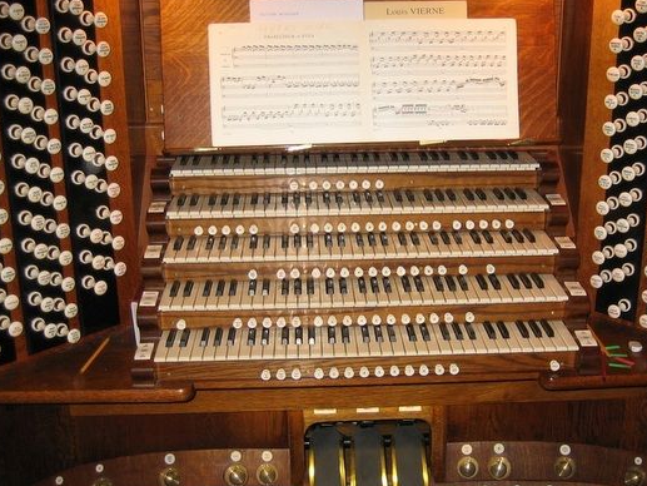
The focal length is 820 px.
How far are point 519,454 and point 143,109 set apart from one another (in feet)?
6.22

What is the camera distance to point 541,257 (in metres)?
2.78

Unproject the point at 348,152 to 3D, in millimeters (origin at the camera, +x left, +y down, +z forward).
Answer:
(-93, -335, 3037)

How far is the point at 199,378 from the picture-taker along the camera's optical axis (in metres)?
2.65

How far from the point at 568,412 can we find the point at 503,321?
0.62 meters

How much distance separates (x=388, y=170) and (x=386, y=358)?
67 cm

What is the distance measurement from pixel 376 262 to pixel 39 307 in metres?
1.13

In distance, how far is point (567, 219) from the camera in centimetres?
279

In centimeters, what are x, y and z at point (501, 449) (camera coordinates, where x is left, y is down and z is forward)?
(-68, 78, 311)

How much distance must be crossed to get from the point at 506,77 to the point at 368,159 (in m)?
0.56

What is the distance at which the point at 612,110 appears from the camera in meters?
2.78

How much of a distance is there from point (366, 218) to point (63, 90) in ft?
3.50

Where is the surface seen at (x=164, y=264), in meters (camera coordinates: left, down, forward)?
(0.52, 0.07, 2.72)

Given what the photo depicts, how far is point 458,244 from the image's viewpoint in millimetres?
2780

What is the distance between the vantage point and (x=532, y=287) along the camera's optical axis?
2.73 metres

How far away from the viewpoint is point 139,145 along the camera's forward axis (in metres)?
2.92

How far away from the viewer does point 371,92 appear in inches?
112

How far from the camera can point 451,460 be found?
10.2 feet
